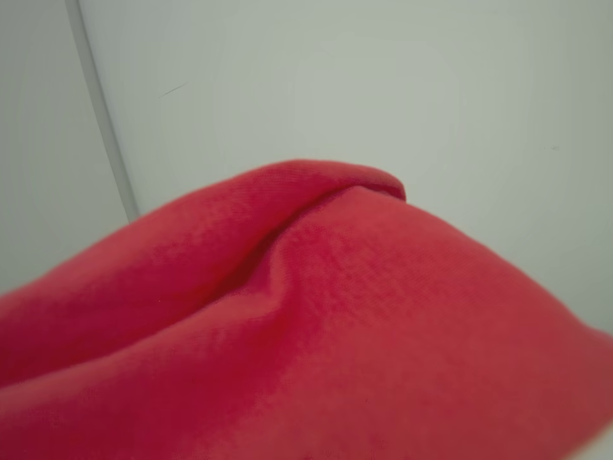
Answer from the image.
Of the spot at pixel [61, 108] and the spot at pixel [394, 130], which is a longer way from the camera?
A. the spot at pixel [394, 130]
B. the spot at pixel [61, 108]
B
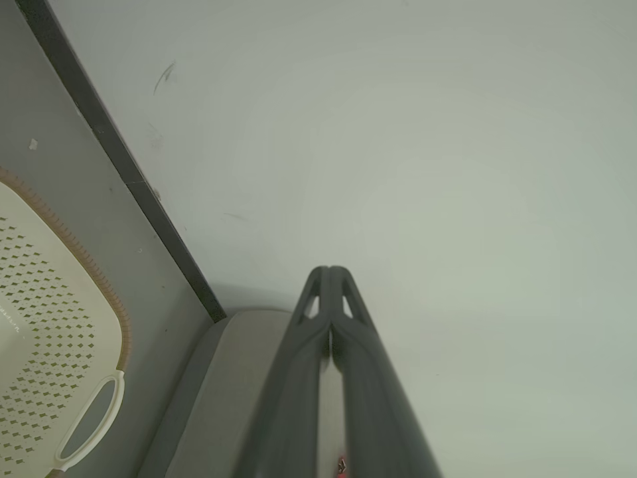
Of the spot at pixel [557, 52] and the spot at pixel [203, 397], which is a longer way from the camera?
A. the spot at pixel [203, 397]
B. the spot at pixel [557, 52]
A
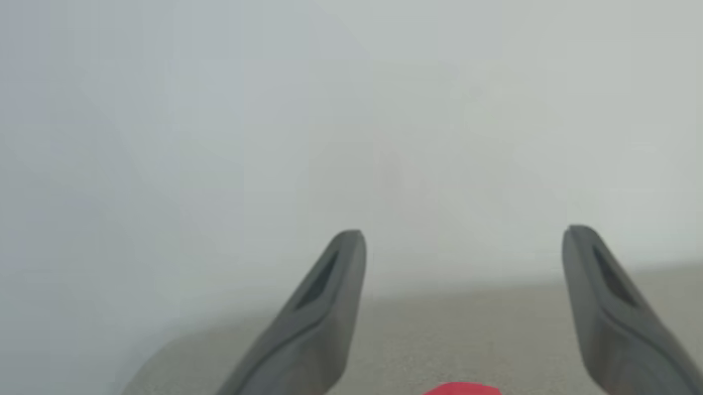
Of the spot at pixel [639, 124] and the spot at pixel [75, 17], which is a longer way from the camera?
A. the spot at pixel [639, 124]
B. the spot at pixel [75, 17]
A
